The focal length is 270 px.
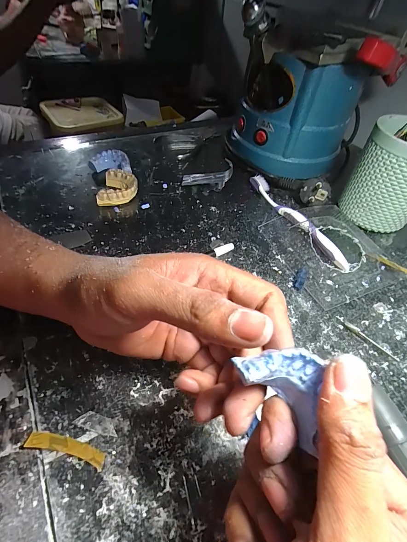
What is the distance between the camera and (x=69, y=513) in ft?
0.502

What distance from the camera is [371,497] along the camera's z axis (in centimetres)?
8.3

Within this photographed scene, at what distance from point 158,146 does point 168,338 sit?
36.4 centimetres

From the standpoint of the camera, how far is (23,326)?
0.226 meters

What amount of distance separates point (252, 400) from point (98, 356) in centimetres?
13.6

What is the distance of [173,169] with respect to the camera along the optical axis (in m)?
0.401

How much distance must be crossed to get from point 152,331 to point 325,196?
29.3 cm

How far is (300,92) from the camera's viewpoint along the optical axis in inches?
12.81

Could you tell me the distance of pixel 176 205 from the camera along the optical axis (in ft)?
1.133

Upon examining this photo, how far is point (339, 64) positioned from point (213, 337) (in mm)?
359

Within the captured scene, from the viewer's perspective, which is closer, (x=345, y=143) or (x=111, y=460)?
(x=111, y=460)

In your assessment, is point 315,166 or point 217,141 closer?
point 315,166

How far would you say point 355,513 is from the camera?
0.082 meters

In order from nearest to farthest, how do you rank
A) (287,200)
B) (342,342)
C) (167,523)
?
(167,523) < (342,342) < (287,200)

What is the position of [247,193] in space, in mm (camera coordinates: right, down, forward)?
(61, -108, 373)

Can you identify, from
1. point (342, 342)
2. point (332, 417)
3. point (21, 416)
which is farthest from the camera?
point (342, 342)

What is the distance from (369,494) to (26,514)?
0.181 meters

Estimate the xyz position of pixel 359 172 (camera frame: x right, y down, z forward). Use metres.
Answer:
(0.186, -0.118, 0.318)

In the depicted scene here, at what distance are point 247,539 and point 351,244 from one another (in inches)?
11.84

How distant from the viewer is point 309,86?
1.039 ft

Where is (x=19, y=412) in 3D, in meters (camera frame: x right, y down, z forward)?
(-0.127, 0.097, 0.184)

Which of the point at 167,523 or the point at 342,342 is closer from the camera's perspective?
the point at 167,523

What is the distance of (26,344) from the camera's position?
21.4cm
